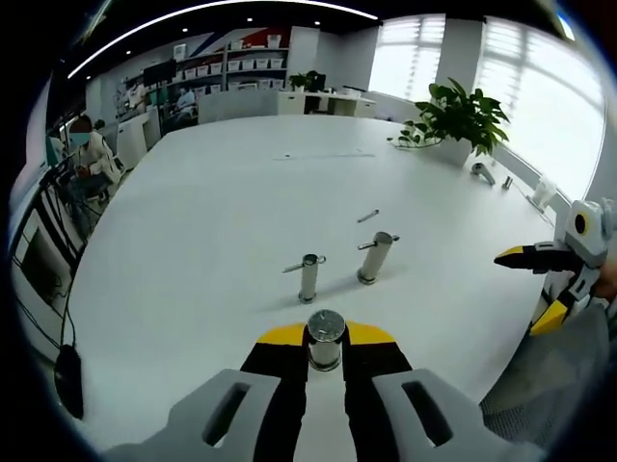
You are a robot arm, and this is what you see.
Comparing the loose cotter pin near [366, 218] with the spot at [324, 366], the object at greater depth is the loose cotter pin near [366, 218].
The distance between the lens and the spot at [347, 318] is 19.7 cm.
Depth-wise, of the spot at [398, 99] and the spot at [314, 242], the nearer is the spot at [314, 242].
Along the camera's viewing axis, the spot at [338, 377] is 15.0 cm out.
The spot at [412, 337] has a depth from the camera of 18.3 cm.
